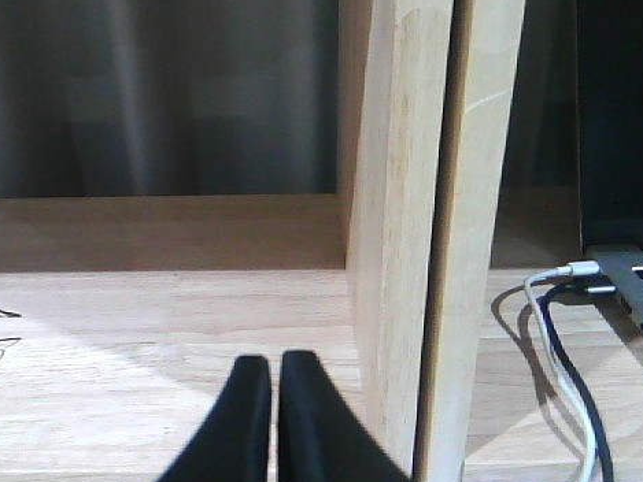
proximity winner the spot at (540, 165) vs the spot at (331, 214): the spot at (331, 214)
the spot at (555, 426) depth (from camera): 336 mm
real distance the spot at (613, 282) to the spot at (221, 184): 357 mm
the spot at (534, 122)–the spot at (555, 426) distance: 338 mm
